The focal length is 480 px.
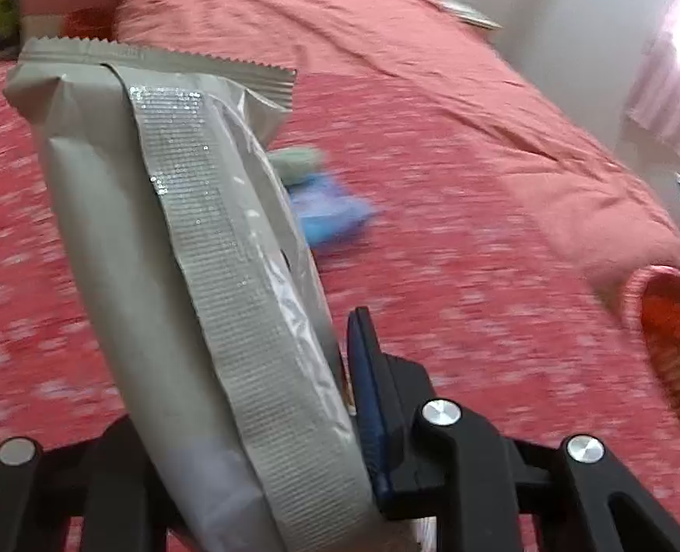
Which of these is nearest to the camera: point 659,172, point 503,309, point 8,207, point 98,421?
point 98,421

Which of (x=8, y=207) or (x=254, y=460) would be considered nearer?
(x=254, y=460)

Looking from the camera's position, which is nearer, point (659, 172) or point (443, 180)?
point (443, 180)

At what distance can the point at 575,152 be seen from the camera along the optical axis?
1249mm

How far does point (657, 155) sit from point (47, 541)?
9.469ft

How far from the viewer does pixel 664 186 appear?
2.185 m

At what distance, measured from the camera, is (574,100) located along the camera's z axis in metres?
2.610

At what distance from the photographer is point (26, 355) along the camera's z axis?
19.3 cm

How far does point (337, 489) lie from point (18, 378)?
0.608 ft

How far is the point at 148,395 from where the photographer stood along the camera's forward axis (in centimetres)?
6.9

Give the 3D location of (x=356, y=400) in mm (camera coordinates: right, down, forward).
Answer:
(3, 24, 90)

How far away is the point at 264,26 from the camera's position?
1240 mm

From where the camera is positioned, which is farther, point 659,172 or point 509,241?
point 659,172

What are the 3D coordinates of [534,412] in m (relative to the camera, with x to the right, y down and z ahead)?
(0.118, 0.085, 0.266)

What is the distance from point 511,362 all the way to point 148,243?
266mm

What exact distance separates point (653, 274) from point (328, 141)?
37.1 centimetres

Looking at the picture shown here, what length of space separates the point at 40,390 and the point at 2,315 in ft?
0.163

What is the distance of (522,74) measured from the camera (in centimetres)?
291.8

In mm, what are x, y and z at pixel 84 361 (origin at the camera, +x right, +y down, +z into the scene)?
(-121, 45, 204)

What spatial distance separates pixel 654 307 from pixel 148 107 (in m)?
0.571

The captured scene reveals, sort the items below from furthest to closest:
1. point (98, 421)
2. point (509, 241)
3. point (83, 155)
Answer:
1. point (509, 241)
2. point (98, 421)
3. point (83, 155)

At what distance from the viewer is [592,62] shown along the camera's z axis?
95.82 inches

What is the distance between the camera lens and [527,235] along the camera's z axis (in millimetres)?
396
